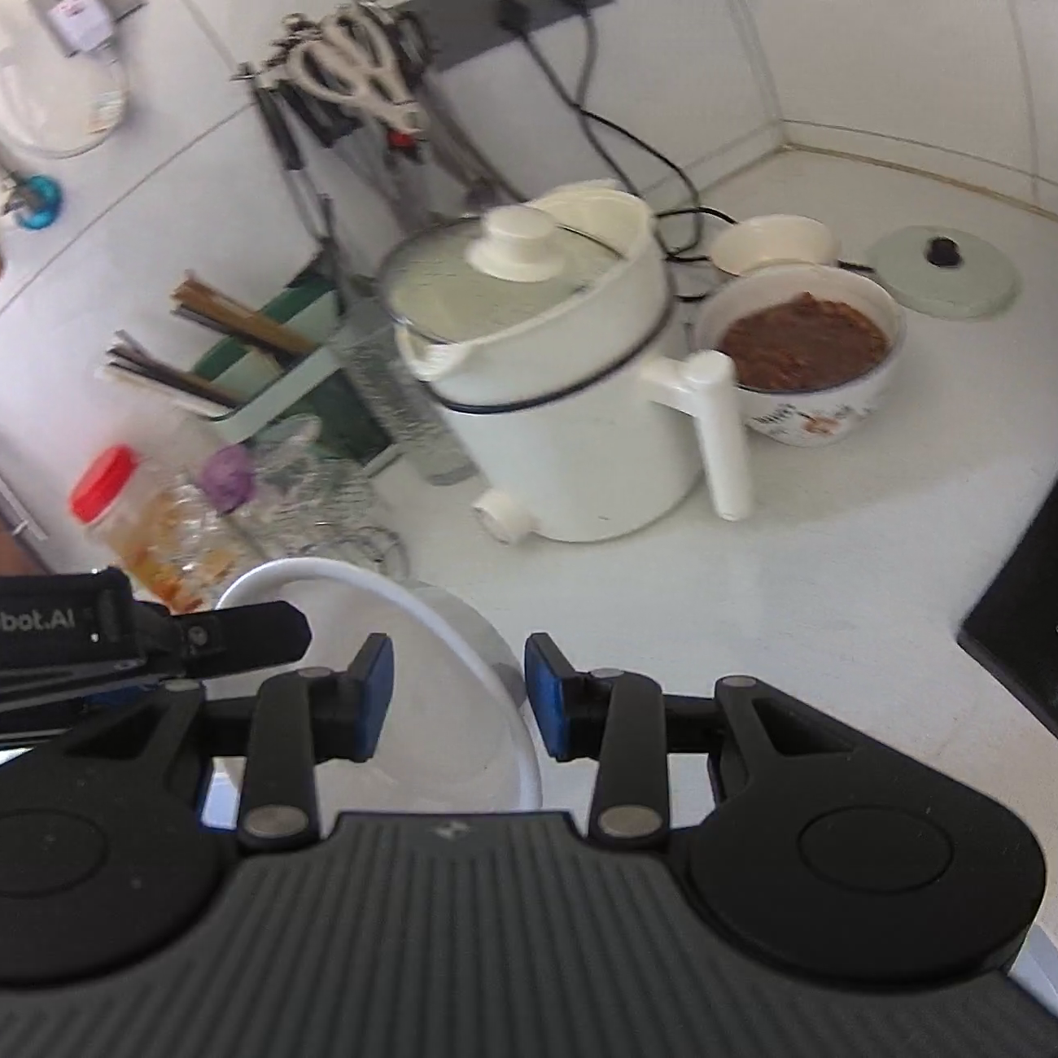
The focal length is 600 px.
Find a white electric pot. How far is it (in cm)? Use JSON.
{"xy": [533, 317], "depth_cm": 30.2}
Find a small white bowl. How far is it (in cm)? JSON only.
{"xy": [754, 244], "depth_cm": 45.0}
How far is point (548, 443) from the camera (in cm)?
33.2
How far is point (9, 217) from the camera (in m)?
0.408
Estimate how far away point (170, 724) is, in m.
0.074
